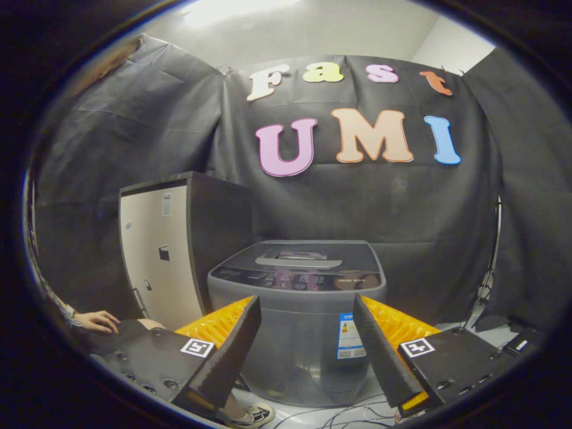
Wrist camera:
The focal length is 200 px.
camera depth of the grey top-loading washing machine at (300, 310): 29.8 centimeters
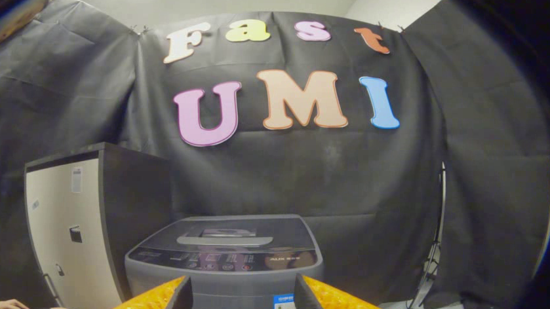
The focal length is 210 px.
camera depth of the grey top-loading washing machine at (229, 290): 25.2 centimeters
